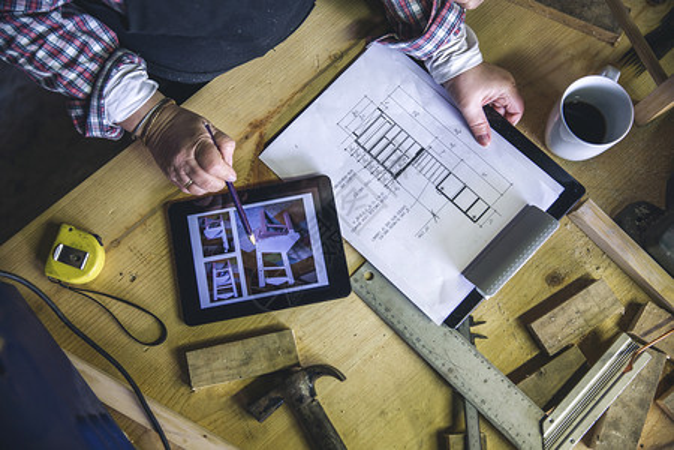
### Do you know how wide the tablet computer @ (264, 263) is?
16.2 centimetres

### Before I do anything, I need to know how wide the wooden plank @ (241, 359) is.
4.7 centimetres

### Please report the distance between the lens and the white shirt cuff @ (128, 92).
76.1 centimetres

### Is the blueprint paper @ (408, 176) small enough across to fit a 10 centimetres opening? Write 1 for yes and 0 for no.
0

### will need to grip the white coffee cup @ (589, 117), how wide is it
9.4 centimetres

